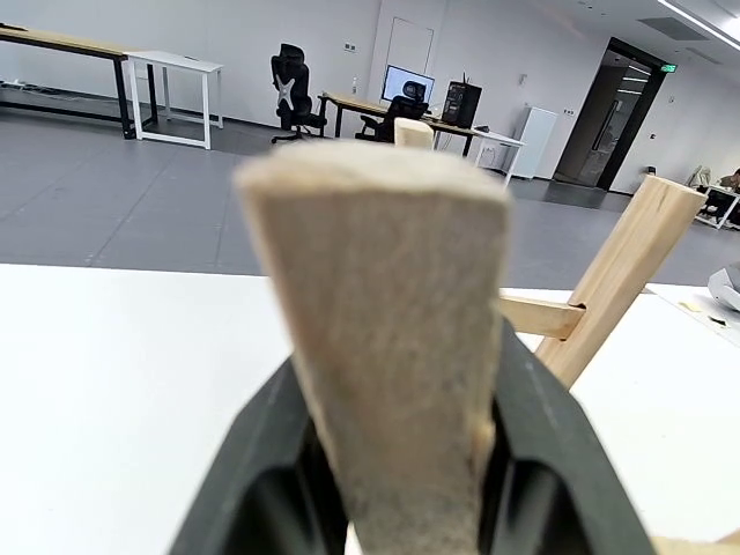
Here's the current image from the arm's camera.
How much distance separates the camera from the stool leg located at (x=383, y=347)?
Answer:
5.4 centimeters
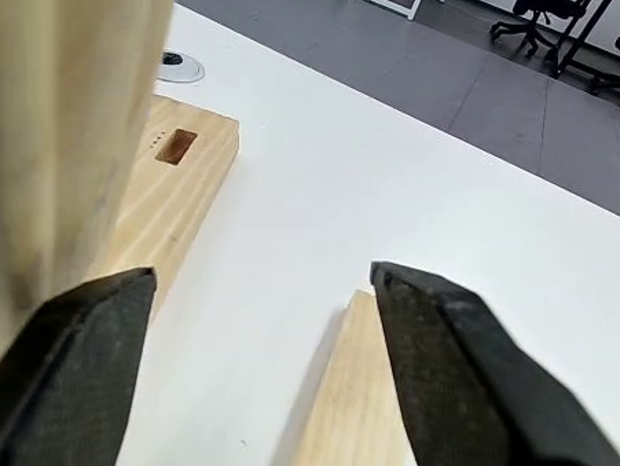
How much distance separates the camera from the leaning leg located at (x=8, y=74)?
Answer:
5.2 centimeters
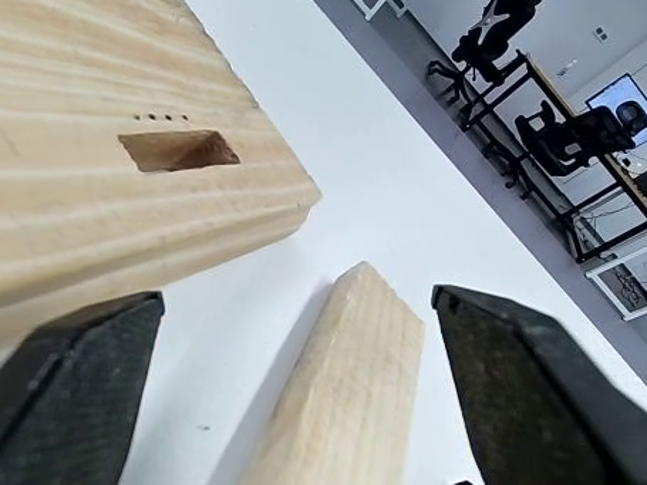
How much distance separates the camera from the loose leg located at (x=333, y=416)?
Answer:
12.8 centimeters
